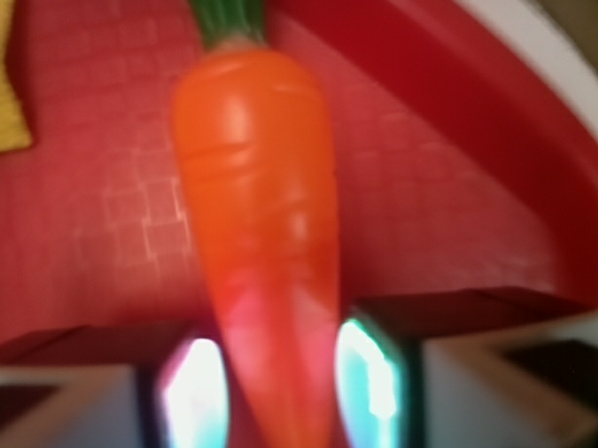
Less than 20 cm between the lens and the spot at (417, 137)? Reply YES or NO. YES.
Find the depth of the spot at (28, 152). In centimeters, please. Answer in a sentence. The z-distance from the camera to the spot at (28, 152) is 7.9 cm.
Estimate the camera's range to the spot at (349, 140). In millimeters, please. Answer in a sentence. Looking through the camera, the spot at (349, 140) is about 91 mm away.
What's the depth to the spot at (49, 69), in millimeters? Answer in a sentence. The camera sees the spot at (49, 69) at a depth of 79 mm.
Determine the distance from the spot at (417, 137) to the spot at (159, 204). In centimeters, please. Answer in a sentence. From the spot at (417, 137) to the spot at (159, 204) it is 7.5 cm.
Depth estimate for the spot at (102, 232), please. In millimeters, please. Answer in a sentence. From the viewpoint of this photo, the spot at (102, 232) is 82 mm away.
